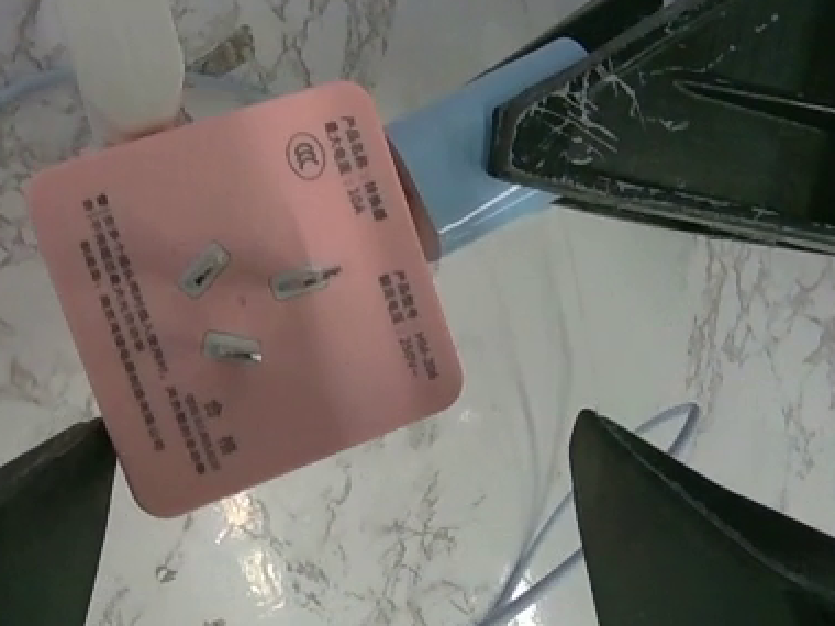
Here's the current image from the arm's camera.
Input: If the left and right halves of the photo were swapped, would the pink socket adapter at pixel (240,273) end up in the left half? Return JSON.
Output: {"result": "no"}
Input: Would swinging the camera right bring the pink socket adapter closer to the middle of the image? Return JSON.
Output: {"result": "no"}
